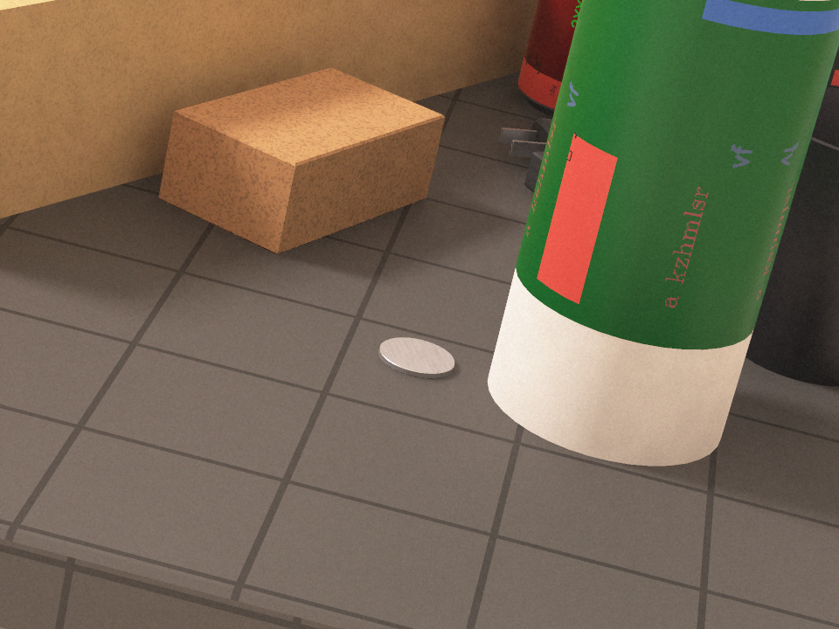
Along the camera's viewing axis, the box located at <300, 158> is thirty-one inches out.
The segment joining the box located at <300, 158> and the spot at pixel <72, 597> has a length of nine inches.
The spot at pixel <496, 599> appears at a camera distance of twenty-five inches.
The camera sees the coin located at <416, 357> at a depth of thirty inches.
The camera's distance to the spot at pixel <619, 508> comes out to twenty-seven inches.
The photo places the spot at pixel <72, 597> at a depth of twenty-four inches.
